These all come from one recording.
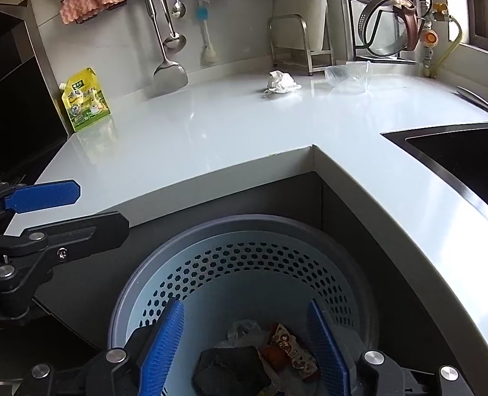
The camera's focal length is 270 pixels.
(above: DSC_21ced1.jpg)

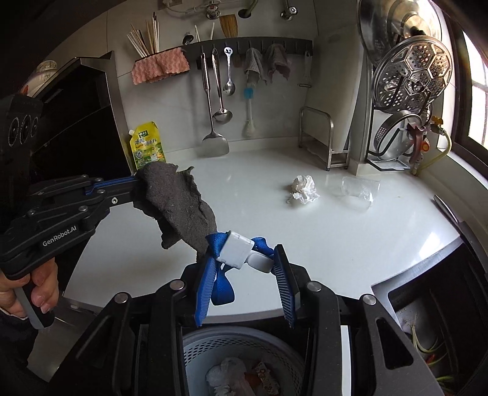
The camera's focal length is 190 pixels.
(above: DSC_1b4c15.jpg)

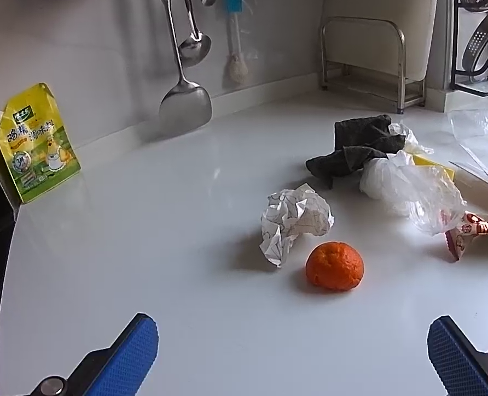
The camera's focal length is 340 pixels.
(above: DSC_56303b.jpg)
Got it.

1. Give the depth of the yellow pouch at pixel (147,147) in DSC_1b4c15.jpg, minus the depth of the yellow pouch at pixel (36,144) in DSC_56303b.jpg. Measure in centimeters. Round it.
13 centimetres
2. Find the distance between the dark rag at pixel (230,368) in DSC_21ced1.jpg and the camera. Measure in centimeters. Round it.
34 centimetres
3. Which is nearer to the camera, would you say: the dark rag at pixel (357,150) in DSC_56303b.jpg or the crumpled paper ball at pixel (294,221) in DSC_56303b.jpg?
The crumpled paper ball
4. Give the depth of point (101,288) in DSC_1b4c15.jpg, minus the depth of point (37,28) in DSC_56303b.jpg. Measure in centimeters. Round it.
-18 centimetres
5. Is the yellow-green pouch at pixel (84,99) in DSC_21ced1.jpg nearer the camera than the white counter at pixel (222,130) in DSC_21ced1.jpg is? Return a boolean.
False
